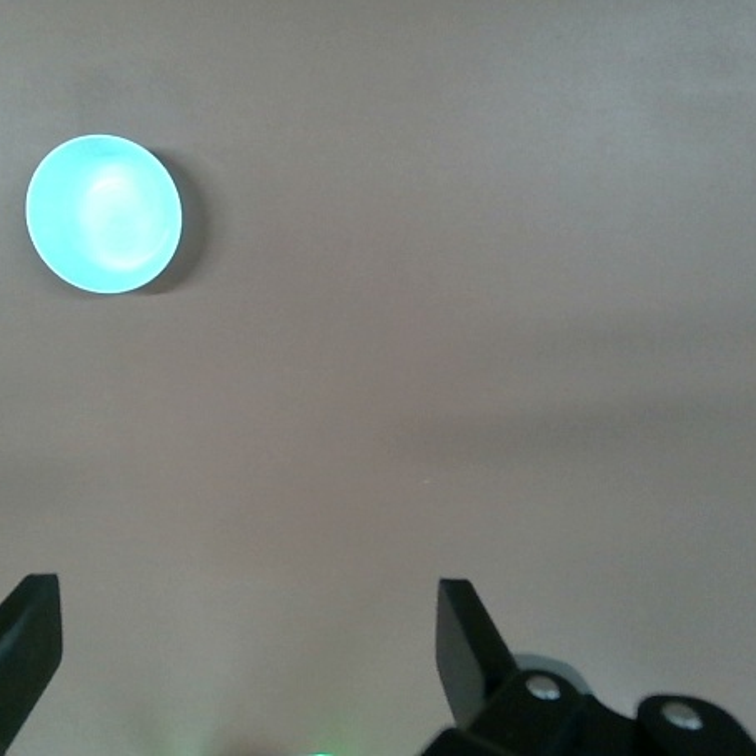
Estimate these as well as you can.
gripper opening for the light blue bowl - 11.8cm
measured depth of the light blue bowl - 52.8cm
